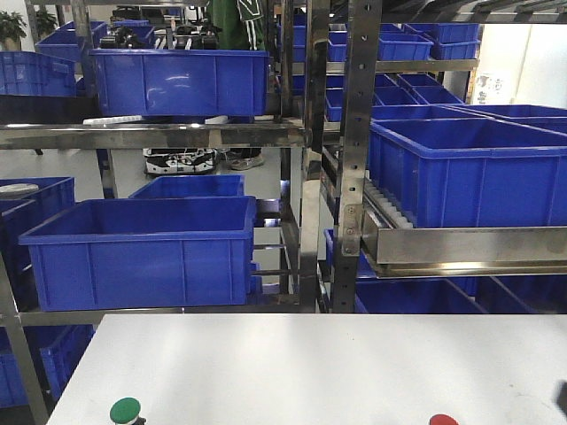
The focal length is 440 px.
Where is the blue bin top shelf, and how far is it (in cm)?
(129, 81), 118.7 cm
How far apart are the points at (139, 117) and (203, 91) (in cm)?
18.7
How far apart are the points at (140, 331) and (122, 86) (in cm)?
70.8
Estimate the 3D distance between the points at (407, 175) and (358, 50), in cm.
27.5
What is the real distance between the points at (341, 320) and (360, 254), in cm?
17.9
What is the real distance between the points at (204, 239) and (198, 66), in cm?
52.6
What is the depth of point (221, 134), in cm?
82.1
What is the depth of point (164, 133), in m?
0.813
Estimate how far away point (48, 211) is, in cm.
138.8
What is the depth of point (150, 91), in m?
1.195
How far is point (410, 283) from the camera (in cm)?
144.1
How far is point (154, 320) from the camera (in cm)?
84.8
